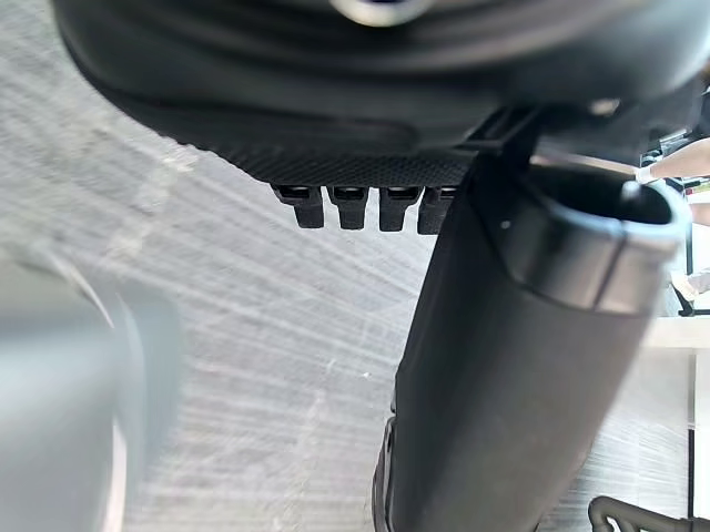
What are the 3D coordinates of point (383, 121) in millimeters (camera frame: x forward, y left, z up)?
(45, -2, 22)

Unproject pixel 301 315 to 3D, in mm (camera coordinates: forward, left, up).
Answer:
(730, 155, -73)

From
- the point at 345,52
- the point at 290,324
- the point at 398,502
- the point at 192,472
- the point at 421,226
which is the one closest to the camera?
the point at 345,52

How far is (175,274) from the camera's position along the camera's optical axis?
0.582 metres

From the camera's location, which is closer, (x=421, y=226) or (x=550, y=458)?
(x=550, y=458)

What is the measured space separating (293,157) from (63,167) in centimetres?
63.7

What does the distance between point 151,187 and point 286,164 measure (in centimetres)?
62.7

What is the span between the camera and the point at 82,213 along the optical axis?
507mm

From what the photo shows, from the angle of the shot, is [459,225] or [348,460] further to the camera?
[348,460]

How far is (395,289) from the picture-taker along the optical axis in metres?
0.923

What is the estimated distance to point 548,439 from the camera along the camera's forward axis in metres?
0.051

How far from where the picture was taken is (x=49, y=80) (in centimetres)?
48.5

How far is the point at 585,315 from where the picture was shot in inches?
1.67

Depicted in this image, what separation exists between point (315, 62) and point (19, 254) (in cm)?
64.1

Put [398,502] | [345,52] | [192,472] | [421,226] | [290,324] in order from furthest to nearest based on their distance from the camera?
[290,324]
[192,472]
[421,226]
[398,502]
[345,52]

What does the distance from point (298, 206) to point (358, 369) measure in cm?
73.8

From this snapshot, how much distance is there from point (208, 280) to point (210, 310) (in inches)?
2.20

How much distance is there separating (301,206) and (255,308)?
0.588 meters

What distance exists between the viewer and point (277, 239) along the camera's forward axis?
2.326 ft

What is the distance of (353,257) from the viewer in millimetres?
836

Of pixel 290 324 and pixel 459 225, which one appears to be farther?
pixel 290 324

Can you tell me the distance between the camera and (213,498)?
0.593 meters

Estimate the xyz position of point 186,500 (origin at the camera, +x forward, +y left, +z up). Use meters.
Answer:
(0.567, 0.318, -0.376)
